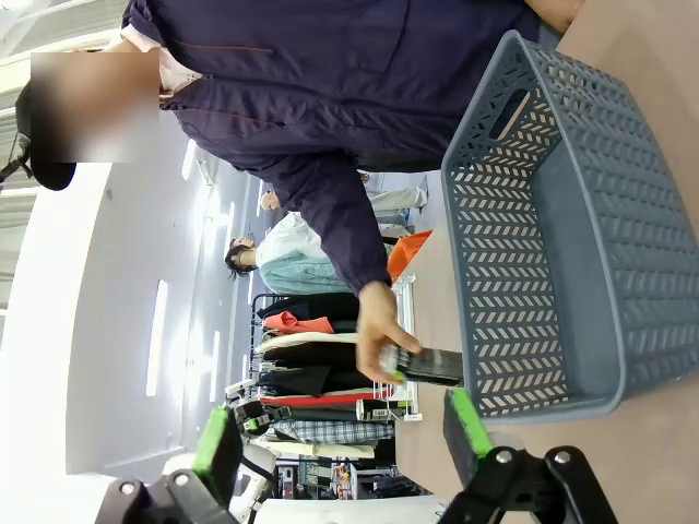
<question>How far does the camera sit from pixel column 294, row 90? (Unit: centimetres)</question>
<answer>50.5 centimetres.</answer>
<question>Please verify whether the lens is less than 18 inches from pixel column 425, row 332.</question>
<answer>No.</answer>
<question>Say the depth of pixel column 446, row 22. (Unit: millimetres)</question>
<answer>433 millimetres.</answer>
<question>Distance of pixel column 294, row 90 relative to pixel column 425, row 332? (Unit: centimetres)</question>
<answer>66.9 centimetres.</answer>
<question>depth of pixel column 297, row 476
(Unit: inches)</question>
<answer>130.0 inches.</answer>
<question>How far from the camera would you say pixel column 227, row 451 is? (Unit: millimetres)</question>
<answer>112 millimetres.</answer>
